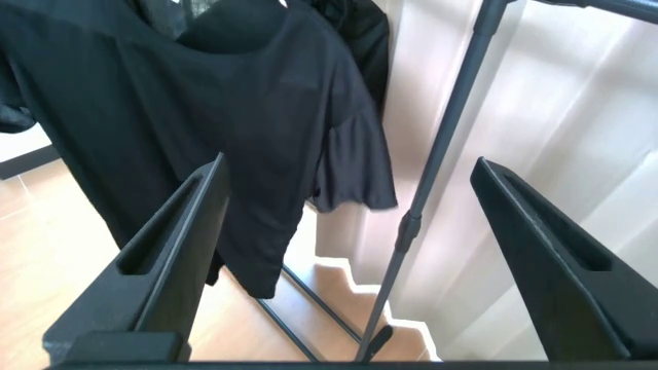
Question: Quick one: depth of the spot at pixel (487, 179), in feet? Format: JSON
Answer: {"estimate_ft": 0.5}

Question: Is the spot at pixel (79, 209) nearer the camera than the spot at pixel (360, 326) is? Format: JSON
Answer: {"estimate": false}

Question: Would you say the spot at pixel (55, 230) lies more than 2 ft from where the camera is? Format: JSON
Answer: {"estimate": true}

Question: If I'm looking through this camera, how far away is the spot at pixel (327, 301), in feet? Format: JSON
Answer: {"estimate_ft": 4.1}

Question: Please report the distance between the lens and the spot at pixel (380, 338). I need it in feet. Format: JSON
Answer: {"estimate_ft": 3.9}

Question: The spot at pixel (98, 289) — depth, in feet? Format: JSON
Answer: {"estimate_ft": 0.3}

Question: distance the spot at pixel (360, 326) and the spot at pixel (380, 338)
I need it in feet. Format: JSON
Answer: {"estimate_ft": 0.3}

